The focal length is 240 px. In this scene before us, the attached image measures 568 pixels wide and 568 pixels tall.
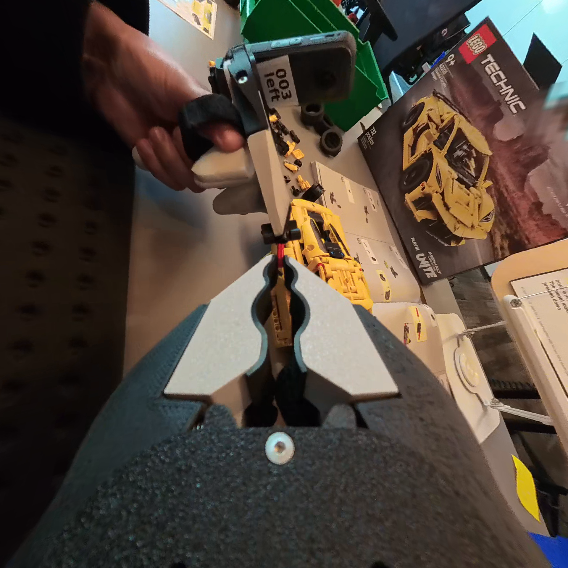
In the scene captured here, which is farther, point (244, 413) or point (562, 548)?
point (562, 548)

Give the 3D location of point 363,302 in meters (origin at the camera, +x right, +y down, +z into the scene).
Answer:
(0.085, 0.020, 0.255)

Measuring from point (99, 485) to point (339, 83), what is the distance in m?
0.277

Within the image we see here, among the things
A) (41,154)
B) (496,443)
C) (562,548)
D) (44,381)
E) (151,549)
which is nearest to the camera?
(151,549)

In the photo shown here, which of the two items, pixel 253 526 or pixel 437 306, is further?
pixel 437 306

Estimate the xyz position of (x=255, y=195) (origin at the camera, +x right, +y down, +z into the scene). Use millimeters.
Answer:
(-23, -69, 186)

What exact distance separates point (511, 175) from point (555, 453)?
334.7 cm

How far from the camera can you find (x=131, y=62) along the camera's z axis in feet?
0.542

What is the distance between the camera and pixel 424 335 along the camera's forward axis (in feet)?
1.280

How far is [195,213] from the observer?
0.255m

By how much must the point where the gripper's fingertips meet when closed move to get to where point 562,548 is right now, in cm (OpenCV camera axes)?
(38.1, 37.7, 17.3)

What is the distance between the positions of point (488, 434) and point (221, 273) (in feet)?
1.816

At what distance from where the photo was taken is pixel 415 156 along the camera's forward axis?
1.598ft

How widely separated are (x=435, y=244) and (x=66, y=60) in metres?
0.552

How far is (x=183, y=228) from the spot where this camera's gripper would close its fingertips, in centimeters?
14.0

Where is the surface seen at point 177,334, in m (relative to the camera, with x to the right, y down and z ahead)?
(-0.036, 0.017, 0.082)

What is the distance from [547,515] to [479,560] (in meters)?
2.827

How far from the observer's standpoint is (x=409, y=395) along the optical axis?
6.4 cm

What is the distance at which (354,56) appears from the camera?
188mm

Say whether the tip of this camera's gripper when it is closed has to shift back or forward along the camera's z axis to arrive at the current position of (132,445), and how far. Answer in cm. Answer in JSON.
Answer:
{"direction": "back", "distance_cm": 9.9}

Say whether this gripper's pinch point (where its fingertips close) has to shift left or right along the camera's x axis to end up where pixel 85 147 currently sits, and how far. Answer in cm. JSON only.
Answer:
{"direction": "left", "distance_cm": 16.1}

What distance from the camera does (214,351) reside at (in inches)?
2.99

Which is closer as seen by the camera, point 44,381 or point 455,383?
point 44,381

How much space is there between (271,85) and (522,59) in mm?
4976

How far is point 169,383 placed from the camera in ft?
0.218

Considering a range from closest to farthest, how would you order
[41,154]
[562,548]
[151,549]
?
1. [151,549]
2. [41,154]
3. [562,548]

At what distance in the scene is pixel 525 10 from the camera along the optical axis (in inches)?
121.68
